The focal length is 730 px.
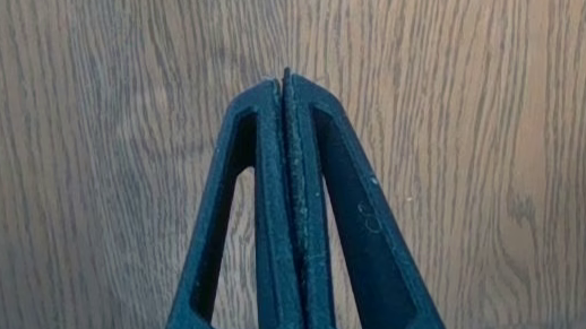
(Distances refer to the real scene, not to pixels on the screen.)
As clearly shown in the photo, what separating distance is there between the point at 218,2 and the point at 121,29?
5.7 centimetres

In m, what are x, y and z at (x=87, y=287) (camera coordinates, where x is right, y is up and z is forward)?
(-0.133, -0.079, 0.468)

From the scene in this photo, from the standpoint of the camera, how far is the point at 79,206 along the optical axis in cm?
44.4

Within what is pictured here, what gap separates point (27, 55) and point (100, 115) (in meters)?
0.05

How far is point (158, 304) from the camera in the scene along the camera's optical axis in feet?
1.57

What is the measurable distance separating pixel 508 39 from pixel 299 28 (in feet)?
0.38

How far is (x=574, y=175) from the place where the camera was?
44.9cm

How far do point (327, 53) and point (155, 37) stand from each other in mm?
96

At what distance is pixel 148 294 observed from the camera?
47.3 centimetres

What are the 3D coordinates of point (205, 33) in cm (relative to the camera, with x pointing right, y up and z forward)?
(-4.9, 7.3, 40.2)

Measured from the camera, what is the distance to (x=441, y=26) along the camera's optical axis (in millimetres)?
407

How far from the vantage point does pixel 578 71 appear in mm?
422

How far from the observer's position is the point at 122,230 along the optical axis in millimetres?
451

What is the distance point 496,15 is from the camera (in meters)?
0.41

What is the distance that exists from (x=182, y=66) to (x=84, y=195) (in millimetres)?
104

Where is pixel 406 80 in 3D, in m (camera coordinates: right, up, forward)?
(0.063, 0.048, 0.419)

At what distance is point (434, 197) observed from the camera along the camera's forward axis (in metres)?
0.45
